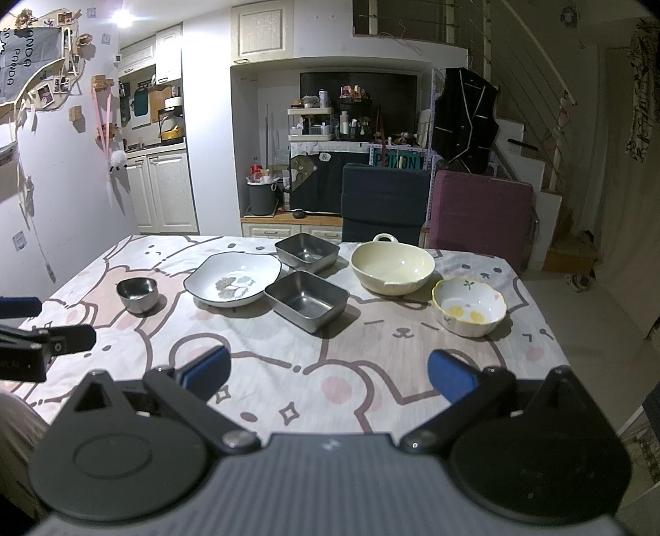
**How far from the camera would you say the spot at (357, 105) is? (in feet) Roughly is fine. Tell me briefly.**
The spot at (357, 105) sits about 7 ft away.

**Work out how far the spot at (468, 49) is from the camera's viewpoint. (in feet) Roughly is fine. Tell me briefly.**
The spot at (468, 49) sits about 5 ft away.

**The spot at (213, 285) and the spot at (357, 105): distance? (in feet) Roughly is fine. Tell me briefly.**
Roughly 6 ft in a straight line.

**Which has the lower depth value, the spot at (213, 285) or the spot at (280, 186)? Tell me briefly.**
The spot at (213, 285) is in front.

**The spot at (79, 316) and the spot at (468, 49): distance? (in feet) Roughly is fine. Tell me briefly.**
~8 ft

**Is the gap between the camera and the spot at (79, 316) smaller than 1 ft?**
no

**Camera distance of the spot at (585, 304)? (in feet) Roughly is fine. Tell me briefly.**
Maybe 6 ft.

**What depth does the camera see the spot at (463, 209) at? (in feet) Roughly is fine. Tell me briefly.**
The spot at (463, 209) sits about 6 ft away.

